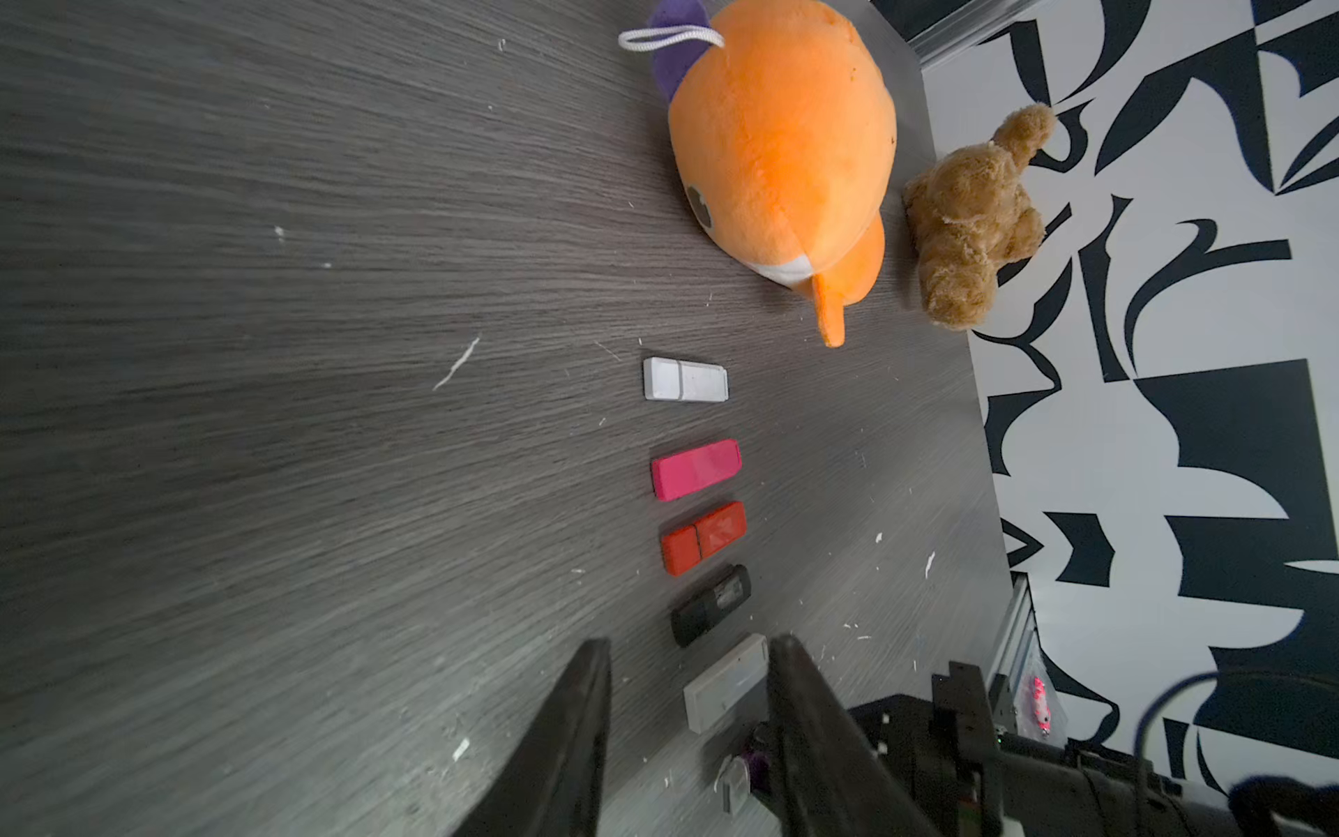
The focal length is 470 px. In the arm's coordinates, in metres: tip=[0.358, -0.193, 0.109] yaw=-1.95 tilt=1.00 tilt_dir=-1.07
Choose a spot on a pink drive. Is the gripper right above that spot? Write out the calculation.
Pink drive: pixel (694, 469)
Going straight down, the gripper lands at: (491, 611)
Offset right in the picture ≈ 0.091 m
Offset up in the picture ≈ 0.052 m
Picture right, in the arm's axes = (cos(yaw), sin(yaw)) = (cos(-1.95), sin(-1.95)) = (-0.370, -0.929)
Picture up, in the arm's axes = (-sin(yaw), cos(yaw)) = (0.929, -0.370)
Move = offset right × picture right + offset up × picture up = 0.091 × (-0.370, -0.929) + 0.052 × (0.929, -0.370) = (0.015, -0.104) m
Target = tip + move = (0.358, -0.193) + (0.015, -0.104) = (0.373, -0.297) m
Length of the move = √(0.015² + (-0.104)²) = 0.105 m
Lined up (within 0.02 m)? 0.105 ≥ 0.02, so no
